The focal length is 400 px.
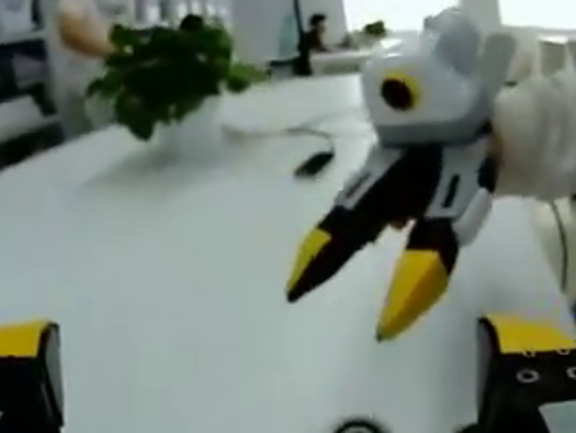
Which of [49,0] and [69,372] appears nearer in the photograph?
[69,372]

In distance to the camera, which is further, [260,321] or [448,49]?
[260,321]

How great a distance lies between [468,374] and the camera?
258mm

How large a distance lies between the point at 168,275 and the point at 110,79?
0.461 meters

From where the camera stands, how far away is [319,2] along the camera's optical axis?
4680 mm

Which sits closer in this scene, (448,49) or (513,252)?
(448,49)

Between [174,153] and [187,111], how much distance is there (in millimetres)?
128

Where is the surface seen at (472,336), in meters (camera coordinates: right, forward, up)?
(0.149, 0.290, -0.103)

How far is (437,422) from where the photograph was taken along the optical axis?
0.226m

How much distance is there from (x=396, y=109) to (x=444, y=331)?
0.188m

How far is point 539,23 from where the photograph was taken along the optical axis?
4016 millimetres

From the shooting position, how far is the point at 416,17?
4.447 m

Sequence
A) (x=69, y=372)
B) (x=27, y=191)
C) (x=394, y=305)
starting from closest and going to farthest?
1. (x=394, y=305)
2. (x=69, y=372)
3. (x=27, y=191)

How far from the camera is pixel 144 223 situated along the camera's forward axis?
0.550 m

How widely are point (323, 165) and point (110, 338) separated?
462mm

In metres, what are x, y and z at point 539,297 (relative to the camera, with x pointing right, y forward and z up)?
(0.230, 0.310, -0.085)

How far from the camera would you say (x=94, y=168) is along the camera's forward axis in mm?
821

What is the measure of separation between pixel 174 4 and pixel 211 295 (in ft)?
11.902

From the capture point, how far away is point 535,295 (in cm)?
31.2

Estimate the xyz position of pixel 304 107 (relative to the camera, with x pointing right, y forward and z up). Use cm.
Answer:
(5.4, 119.4, 33.5)

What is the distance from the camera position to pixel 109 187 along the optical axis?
70.5 centimetres

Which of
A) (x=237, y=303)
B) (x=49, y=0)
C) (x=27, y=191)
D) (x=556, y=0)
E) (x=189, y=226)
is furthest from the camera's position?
(x=556, y=0)

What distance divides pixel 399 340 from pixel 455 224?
0.140m
